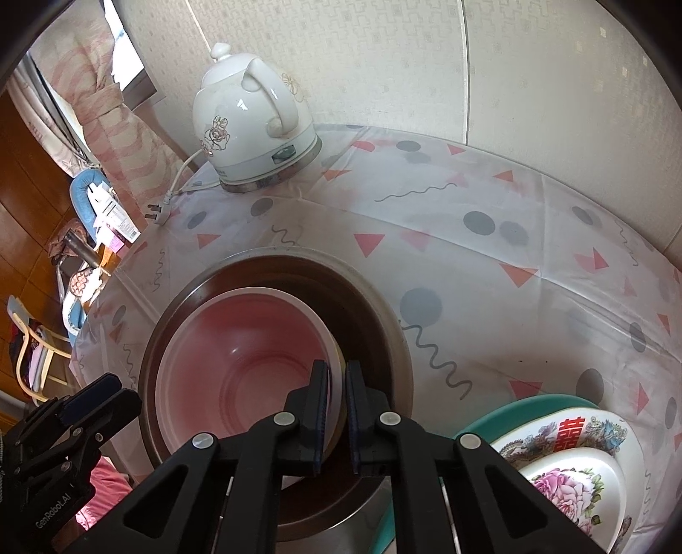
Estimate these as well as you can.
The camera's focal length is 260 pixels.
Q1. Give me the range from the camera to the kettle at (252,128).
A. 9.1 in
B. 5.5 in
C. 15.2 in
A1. A. 9.1 in

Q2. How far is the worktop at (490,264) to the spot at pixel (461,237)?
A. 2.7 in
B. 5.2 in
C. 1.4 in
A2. C. 1.4 in

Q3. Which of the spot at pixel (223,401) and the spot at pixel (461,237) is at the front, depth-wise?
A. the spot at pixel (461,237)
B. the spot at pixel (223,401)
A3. B. the spot at pixel (223,401)

